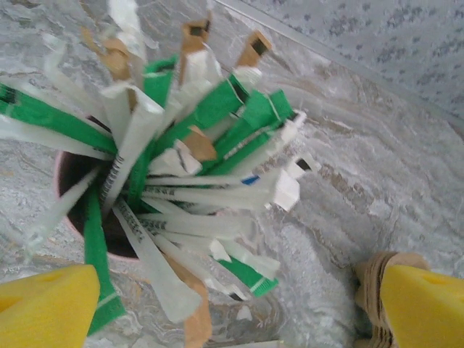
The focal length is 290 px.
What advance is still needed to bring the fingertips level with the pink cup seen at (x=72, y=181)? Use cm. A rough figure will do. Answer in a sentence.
The forward distance from the fingertips along the approach axis to the pink cup seen at (x=72, y=181) is 9 cm.
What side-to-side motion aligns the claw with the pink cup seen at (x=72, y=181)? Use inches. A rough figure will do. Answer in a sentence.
Laterally, the pink cup seen at (x=72, y=181) lies away from the gripper tips by 4 in to the left.
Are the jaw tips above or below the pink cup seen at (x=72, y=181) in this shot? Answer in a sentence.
The jaw tips appear below the pink cup seen at (x=72, y=181) in the shot.
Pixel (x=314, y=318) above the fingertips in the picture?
No.
